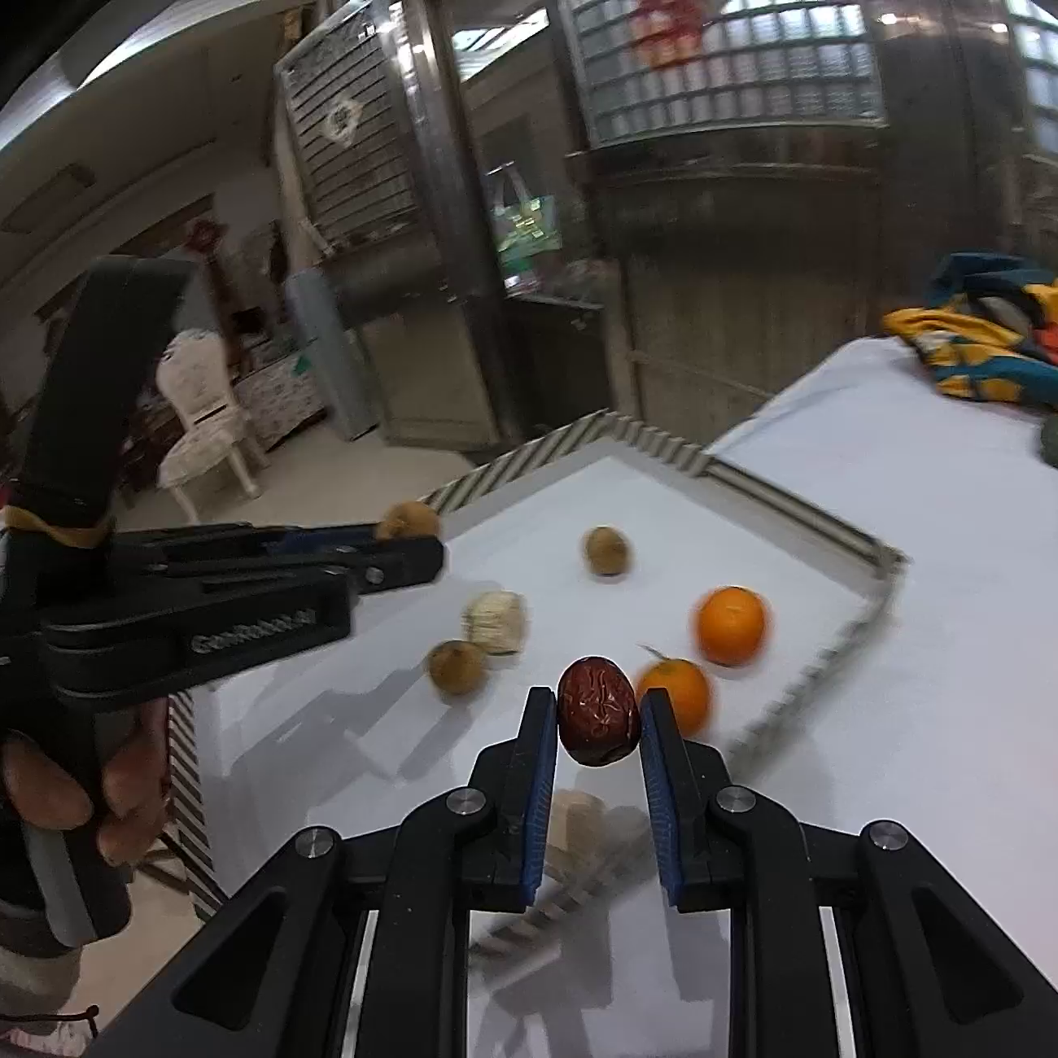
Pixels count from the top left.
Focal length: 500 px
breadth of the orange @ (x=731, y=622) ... 3 centimeters
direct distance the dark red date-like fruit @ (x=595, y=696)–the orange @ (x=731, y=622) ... 10 centimeters
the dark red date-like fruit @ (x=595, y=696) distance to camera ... 12 centimeters
